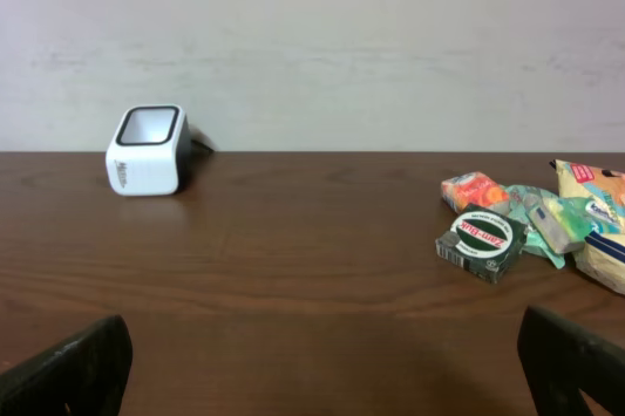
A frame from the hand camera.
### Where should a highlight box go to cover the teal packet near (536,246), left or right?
Right

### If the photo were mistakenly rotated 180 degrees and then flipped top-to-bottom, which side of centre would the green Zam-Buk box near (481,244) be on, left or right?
Left

